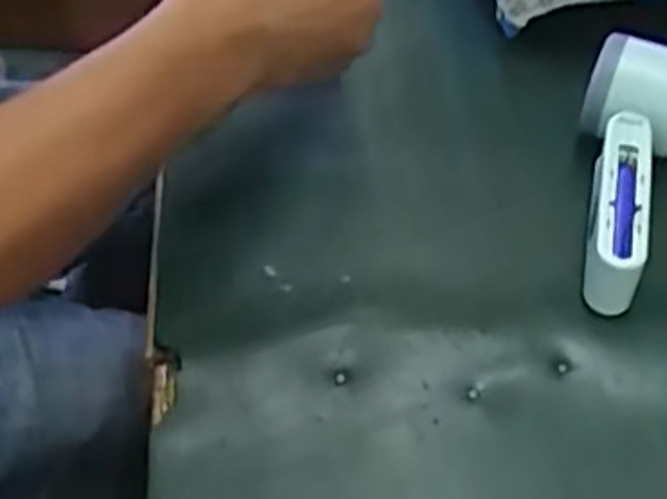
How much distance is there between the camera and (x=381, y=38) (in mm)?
533

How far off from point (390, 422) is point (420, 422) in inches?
0.53

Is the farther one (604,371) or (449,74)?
(449,74)

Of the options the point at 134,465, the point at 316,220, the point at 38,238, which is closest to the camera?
the point at 38,238

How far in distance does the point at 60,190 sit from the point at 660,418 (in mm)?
277

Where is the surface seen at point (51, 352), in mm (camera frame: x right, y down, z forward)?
(-185, 67, 680)

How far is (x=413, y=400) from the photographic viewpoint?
0.448m

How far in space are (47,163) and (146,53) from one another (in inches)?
2.60

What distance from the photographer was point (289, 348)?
46.9 centimetres

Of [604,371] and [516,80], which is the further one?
[516,80]

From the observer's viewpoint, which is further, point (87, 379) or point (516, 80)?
point (87, 379)

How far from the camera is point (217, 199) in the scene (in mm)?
524

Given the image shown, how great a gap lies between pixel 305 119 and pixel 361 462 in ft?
0.666

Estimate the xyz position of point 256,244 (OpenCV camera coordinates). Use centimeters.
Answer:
(-3.8, -0.3, 50.4)

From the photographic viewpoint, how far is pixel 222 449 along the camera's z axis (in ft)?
1.402

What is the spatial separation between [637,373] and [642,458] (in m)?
0.045

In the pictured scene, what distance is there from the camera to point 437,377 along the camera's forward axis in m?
0.454

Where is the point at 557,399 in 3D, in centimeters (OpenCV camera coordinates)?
(10.2, 6.8, 45.6)

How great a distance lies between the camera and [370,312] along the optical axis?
0.486 metres

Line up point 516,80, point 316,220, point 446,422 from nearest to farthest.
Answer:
point 446,422 < point 316,220 < point 516,80

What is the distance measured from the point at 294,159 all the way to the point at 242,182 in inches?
1.24

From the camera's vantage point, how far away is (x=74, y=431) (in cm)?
67.2

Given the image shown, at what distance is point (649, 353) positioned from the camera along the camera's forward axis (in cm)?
47.3
